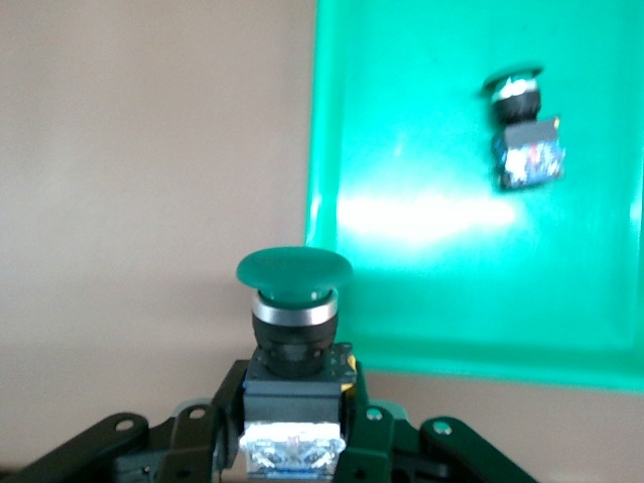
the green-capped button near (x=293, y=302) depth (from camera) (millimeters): 123
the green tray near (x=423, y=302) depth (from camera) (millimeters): 285
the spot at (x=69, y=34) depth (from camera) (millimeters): 321
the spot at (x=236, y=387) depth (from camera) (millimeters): 135
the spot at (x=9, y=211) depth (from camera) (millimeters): 326
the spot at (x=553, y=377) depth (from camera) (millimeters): 252
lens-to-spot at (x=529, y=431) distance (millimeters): 274
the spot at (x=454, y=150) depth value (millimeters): 284
